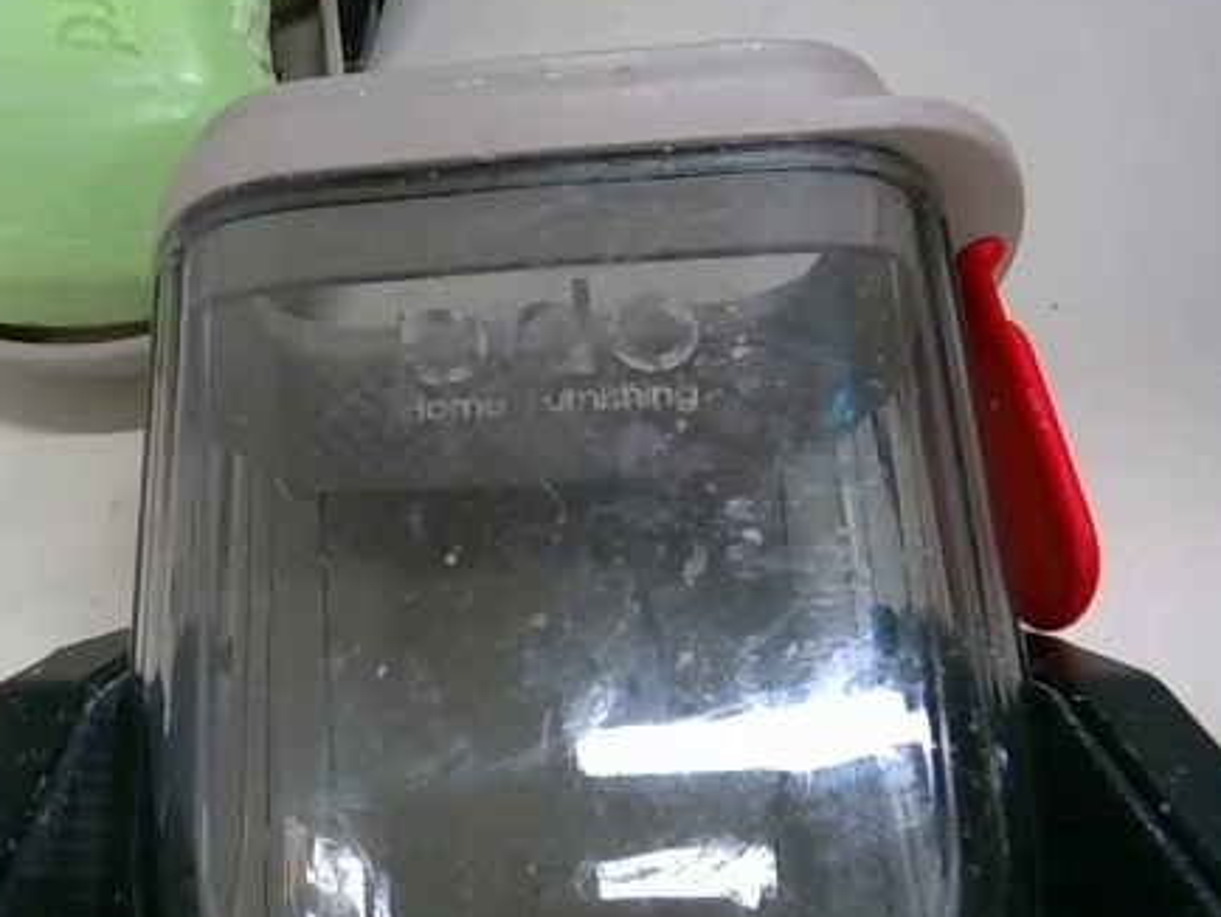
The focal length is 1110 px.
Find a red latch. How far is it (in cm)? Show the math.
Pixel: (1036, 468)
Edges: (982, 240), (1068, 627)
Size in pixels = sqrt((1068 - 982)^2 + (627 - 240)^2) = 396 px
Actual size ≈ 3.3 cm
Distance = focal length * actual size / size in pixels = 1110 * 3.3 / 396 = 9.2 cm
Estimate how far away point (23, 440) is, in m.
0.129
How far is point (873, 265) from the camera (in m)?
0.084
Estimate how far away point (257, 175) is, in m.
0.088
